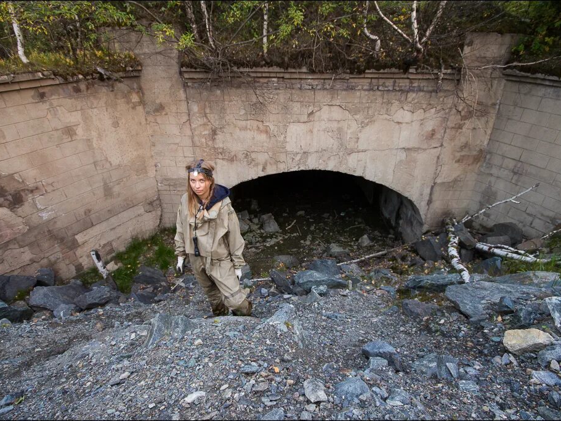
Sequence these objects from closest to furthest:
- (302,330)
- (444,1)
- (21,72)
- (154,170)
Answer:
(302,330), (21,72), (444,1), (154,170)

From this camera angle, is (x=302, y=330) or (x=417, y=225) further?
(x=417, y=225)

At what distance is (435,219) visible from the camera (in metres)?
6.36

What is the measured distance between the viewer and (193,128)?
5.66 m

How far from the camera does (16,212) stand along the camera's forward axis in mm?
4322

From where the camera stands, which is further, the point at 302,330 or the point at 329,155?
the point at 329,155

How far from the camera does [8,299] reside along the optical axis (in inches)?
164

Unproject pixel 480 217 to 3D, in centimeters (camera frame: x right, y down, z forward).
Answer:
(392, 13, 616)

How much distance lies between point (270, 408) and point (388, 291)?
2.59 metres

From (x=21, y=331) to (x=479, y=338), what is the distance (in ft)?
15.5

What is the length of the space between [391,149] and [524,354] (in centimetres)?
381

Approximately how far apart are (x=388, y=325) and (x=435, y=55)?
4272mm

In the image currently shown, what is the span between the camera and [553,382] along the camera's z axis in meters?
2.28

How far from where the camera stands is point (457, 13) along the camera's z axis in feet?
16.7

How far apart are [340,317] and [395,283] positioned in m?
1.59

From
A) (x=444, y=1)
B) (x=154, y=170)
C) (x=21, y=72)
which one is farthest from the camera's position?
(x=154, y=170)

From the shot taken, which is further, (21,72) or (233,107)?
(233,107)

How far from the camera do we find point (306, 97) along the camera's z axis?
5.20m

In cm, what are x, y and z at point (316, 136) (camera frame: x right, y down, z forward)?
(62, -129, 551)

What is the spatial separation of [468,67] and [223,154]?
4372mm

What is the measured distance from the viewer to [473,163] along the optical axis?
589 cm

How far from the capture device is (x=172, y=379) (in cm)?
244

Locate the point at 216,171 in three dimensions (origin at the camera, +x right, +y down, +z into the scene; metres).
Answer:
(-1.21, -0.73, 5.99)
